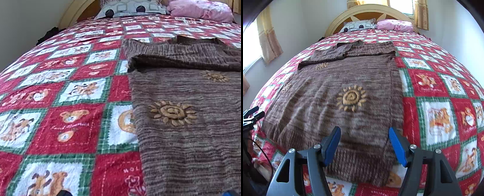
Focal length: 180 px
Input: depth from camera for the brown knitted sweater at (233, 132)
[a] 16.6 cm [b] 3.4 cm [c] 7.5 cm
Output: [a] 16.6 cm
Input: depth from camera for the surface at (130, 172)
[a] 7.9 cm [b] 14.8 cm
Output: [b] 14.8 cm
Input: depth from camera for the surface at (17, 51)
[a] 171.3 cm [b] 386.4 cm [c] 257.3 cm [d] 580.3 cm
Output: [a] 171.3 cm
